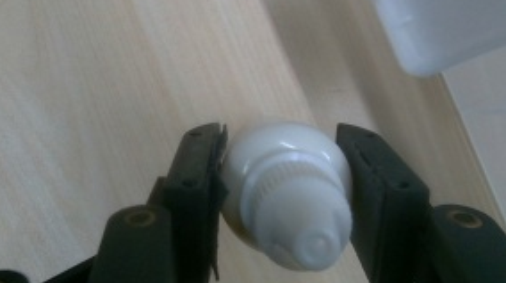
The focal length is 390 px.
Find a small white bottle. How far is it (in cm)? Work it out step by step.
Position in the image: (285, 168)
Edges: (285, 123), (285, 267)
Apparent size = 267 - 123 = 144 px
True size ≈ 3.1 cm
Depth = focal length · true size / apparent size = 390 · 3.1 / 144 = 8.4 cm
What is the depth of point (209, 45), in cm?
15.6
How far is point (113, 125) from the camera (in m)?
0.155
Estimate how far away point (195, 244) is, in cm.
7.5
